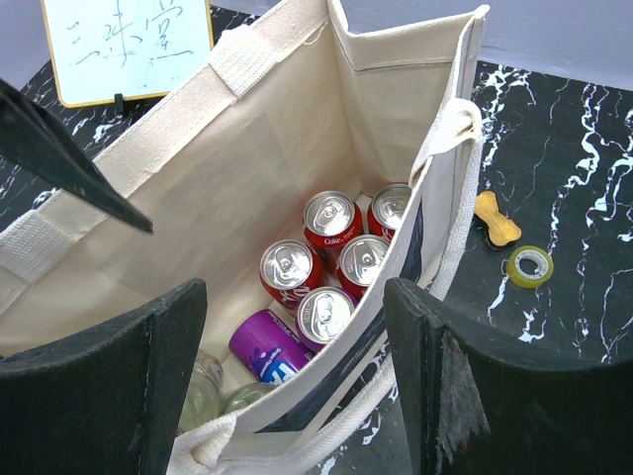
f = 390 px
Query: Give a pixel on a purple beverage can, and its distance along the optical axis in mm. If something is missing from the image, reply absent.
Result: (265, 353), 404 millimeters
